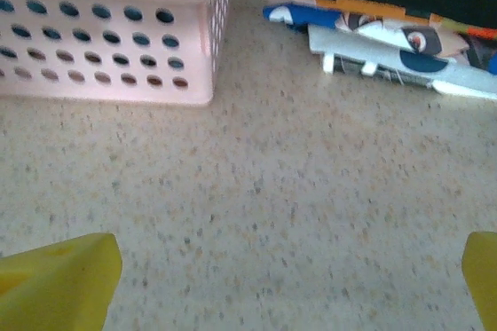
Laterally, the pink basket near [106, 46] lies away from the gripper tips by 9.2 cm to the left.
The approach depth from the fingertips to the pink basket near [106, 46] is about 10.5 cm.
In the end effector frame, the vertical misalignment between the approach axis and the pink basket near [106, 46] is 2.9 cm up.
